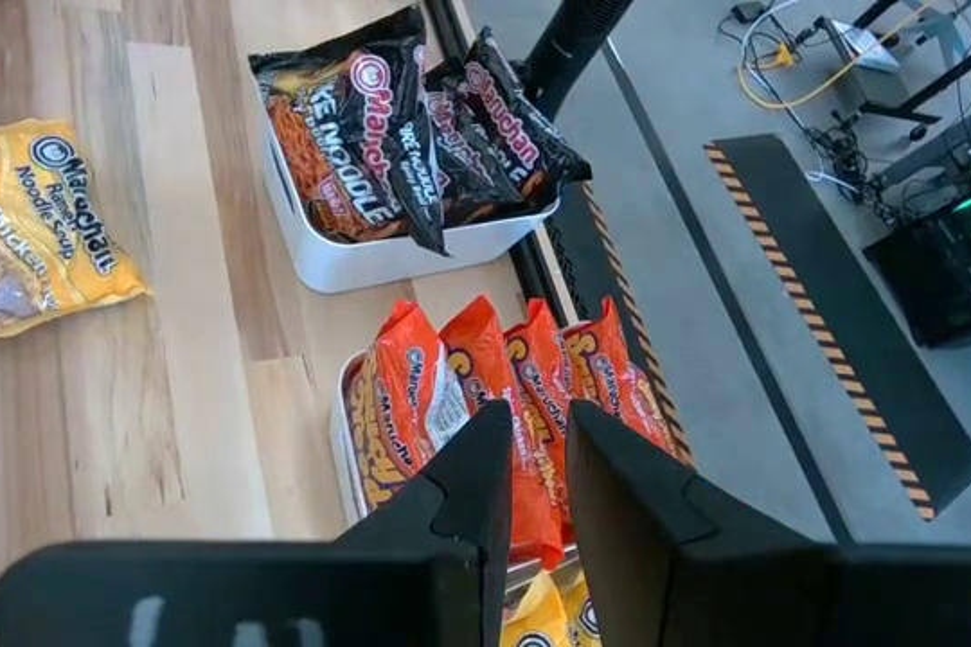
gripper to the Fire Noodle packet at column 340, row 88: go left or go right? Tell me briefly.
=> Left, as far as I can tell.
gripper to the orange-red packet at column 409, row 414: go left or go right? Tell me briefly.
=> Left, as far as I can tell.
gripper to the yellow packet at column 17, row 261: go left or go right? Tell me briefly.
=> Left, as far as I can tell.
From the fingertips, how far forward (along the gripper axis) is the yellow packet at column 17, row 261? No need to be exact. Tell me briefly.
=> 9 in ahead.
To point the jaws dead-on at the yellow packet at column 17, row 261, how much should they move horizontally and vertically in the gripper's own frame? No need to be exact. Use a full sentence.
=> It's 11 in left and 1 in down in the gripper's frame.
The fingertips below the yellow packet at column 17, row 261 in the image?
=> Yes.
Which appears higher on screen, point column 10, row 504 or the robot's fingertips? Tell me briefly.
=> The robot's fingertips are higher in the frame.
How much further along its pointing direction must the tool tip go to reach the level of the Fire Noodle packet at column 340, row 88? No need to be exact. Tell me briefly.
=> That'd be 12 in.
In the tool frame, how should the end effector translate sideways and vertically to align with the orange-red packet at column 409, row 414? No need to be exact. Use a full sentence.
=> It's 2 in left and 3 in down in the gripper's frame.
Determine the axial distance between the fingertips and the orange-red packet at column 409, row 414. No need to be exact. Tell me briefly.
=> Around 5 in forward.
